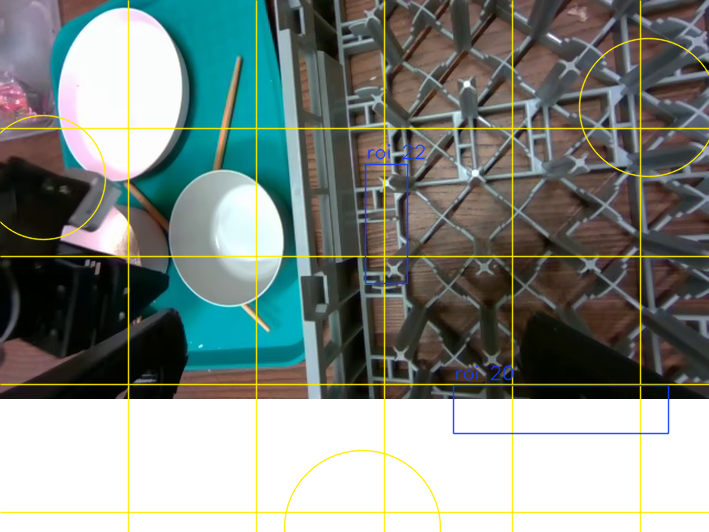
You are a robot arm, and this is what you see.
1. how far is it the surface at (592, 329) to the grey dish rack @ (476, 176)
14.0 cm
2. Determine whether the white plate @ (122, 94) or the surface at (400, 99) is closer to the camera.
The surface at (400, 99)
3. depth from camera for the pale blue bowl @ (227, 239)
36.2 cm
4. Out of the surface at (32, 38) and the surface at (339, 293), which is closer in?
The surface at (339, 293)
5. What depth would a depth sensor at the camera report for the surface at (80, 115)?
42.2 cm
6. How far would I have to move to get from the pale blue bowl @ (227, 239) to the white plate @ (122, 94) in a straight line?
21.6 cm
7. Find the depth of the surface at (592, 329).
26.3 cm
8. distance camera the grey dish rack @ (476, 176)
27.7 cm
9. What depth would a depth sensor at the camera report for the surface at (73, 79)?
41.6 cm
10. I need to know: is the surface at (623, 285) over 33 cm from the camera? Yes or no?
No
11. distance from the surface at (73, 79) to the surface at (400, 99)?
38.7 cm
